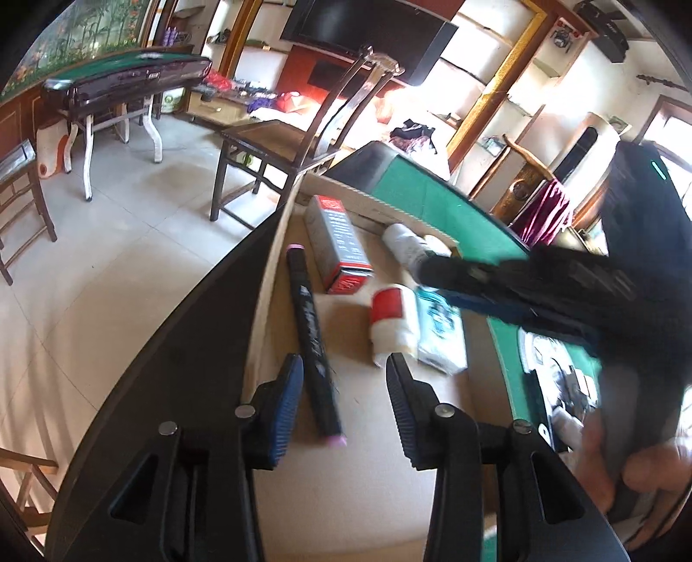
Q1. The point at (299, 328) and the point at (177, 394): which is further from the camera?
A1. The point at (299, 328)

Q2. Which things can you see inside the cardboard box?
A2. A black marker, a small grey and red box, a white bottle with a red band, a teal and white packet, and another white container.

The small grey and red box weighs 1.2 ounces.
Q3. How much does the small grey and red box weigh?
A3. The small grey and red box weighs 1.2 ounces.

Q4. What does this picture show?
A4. A gripper is held over an open cardboard box of small items on a table, in a tiled room with wooden furniture.

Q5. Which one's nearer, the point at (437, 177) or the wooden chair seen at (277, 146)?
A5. The point at (437, 177)

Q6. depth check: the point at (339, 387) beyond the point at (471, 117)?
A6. No

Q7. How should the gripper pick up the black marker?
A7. Pinch it across its middle.

